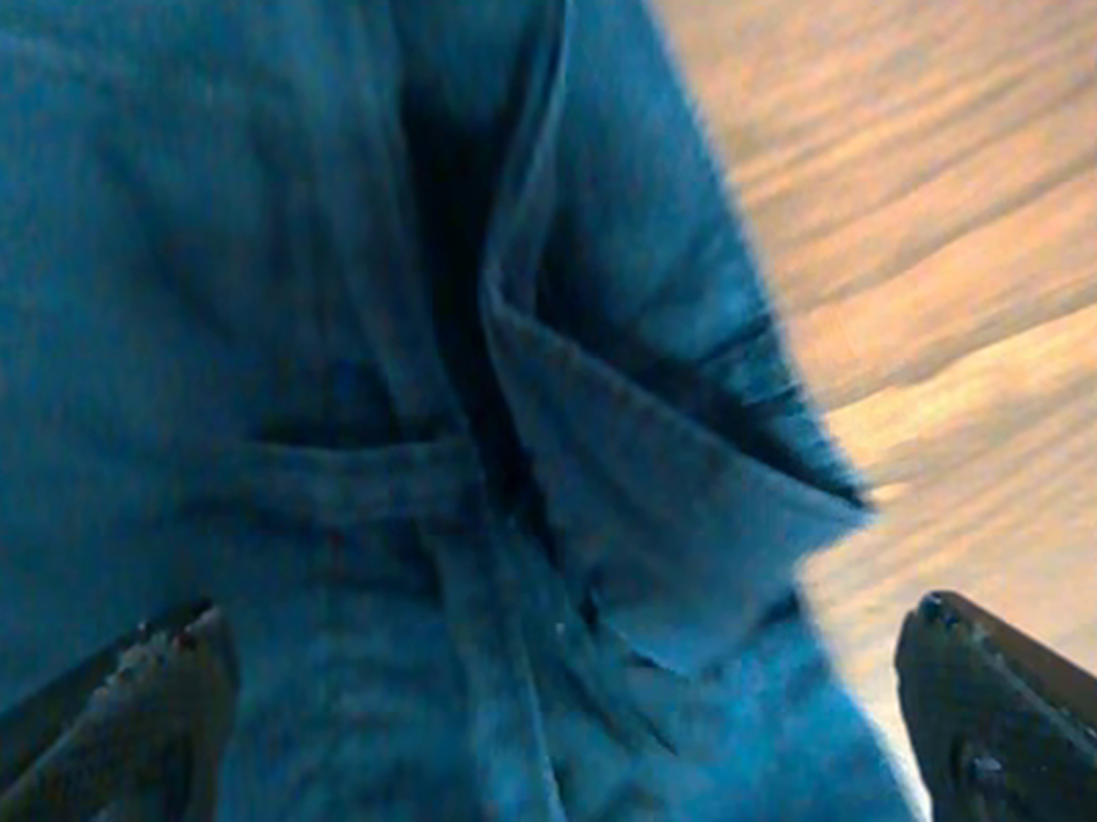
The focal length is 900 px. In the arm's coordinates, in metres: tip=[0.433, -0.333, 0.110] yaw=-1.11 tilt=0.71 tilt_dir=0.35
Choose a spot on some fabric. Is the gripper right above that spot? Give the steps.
Fabric: at (224, 296)
Where the gripper would land: (535, 611)
Gap right in the picture ≈ -0.052 m
Gap up in the picture ≈ 0.049 m
Picture right, in the arm's axes = (cos(yaw), sin(yaw)) = (cos(-1.11), sin(-1.11)) = (0.445, -0.896)
Picture up, in the arm's axes = (-sin(yaw), cos(yaw)) = (0.896, 0.445)
Move = gap right · picture right + gap up · picture up = -0.052 · (0.445, -0.896) + 0.049 · (0.896, 0.445) = (0.021, 0.068) m
New position = tip + move = (0.433, -0.333) + (0.021, 0.068) = (0.454, -0.265) m
Distance to move = √(0.021² + 0.068²) = 0.071 m
Lined up (within 0.02 m)? 0.071 ≥ 0.02, so no
